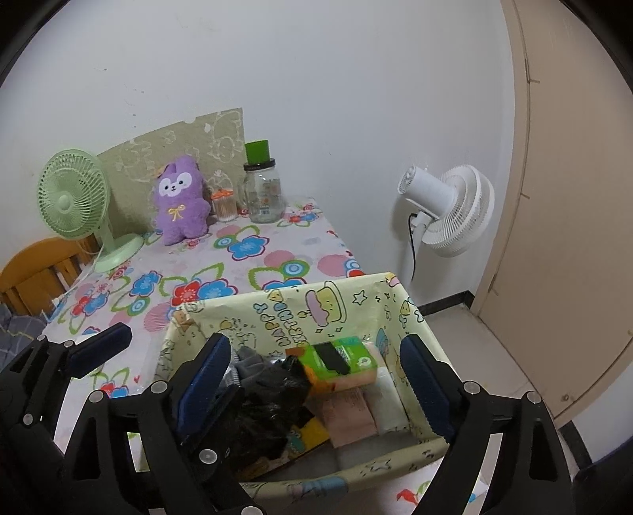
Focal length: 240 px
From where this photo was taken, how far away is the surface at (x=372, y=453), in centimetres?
15.7 cm

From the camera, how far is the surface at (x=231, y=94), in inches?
18.7 in

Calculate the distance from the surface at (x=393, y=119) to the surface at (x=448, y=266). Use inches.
28.0 in

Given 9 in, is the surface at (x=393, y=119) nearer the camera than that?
no

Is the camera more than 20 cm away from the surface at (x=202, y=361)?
no

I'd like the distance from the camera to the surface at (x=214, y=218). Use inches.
22.9 in

